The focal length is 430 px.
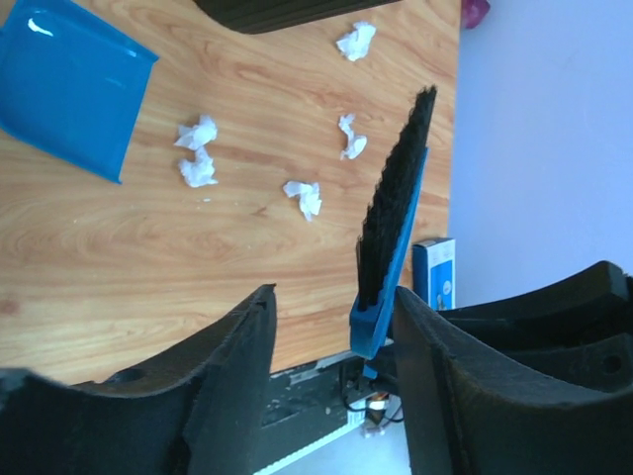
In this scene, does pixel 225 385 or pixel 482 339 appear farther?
pixel 482 339

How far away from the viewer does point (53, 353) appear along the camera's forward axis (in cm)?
36.2

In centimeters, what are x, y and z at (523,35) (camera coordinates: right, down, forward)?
(42.0, -41.0, 84.3)

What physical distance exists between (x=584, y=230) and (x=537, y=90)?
28.9 centimetres

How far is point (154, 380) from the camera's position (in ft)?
0.220

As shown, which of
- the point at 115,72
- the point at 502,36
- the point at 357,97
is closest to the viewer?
the point at 115,72

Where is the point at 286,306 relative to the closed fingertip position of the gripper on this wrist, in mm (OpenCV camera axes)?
(-44, 70, 407)

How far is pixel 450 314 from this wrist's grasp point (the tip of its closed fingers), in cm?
10.0

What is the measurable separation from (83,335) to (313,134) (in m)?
0.357

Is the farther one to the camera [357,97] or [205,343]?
[357,97]

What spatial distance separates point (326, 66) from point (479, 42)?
50.0cm

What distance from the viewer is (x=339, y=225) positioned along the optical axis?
628mm

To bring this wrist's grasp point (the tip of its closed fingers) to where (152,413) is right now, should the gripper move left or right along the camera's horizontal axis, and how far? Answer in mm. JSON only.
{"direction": "left", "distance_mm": 25}

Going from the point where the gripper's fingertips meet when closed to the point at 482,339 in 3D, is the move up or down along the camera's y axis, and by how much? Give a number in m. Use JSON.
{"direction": "down", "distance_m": 0.032}

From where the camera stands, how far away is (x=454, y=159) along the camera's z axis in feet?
3.067

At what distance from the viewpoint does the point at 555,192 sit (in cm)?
79.9

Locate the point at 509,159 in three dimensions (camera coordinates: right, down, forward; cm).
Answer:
(39.6, -15.9, 85.6)

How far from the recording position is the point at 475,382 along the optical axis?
6.9 centimetres

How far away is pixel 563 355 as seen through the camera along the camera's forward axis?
17.3 cm

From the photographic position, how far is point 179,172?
1.430 ft

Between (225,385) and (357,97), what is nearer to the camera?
(225,385)

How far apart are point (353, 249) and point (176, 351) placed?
1.889ft

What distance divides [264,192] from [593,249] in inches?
24.42

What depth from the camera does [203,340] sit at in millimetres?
92

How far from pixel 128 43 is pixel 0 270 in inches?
8.46

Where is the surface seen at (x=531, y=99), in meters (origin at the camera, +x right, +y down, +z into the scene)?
(0.429, -0.275, 0.831)

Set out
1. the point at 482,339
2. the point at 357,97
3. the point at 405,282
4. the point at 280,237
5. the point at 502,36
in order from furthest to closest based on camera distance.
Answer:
1. the point at 502,36
2. the point at 405,282
3. the point at 357,97
4. the point at 280,237
5. the point at 482,339
